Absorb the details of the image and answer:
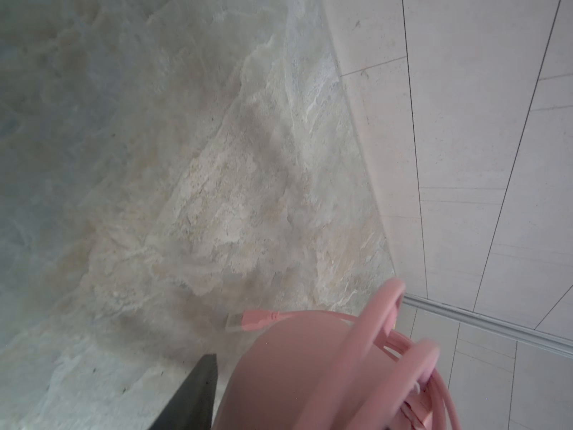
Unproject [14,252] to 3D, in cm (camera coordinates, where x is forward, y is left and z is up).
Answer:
(10.1, 12.7, -1.6)

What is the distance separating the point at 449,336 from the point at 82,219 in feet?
3.297

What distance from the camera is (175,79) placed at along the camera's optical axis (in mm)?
156

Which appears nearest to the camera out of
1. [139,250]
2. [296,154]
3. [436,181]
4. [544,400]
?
[139,250]

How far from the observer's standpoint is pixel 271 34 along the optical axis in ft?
0.734

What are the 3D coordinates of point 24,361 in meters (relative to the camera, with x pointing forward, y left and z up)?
(0.106, 0.131, -0.068)

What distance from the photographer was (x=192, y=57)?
0.541ft

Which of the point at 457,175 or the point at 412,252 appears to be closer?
the point at 457,175

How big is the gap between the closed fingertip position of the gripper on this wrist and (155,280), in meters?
0.106

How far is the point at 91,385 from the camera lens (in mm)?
130

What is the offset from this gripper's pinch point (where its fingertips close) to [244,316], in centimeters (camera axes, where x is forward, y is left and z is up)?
(13.8, 3.5, -3.8)

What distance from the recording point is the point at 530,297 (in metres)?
0.609

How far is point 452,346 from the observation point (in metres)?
0.786

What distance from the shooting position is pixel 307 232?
1.017ft

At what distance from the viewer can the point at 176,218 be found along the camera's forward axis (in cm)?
16.5

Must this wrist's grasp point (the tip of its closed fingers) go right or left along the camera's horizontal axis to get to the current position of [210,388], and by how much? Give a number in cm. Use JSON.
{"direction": "left", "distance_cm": 2.0}

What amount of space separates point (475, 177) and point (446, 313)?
0.592 metres

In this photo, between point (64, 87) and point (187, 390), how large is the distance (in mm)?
141

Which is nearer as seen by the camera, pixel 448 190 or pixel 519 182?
pixel 519 182

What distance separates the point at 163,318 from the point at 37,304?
71 millimetres

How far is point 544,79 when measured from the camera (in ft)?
0.958

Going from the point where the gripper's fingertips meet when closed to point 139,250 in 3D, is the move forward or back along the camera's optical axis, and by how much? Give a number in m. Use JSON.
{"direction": "forward", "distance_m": 0.055}

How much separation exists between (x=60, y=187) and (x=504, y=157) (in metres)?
0.505

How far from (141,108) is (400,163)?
0.433m

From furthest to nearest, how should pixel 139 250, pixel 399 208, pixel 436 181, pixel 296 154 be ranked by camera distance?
1. pixel 399 208
2. pixel 436 181
3. pixel 296 154
4. pixel 139 250

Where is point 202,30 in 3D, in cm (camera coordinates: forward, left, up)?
(16.9, 5.9, 11.9)
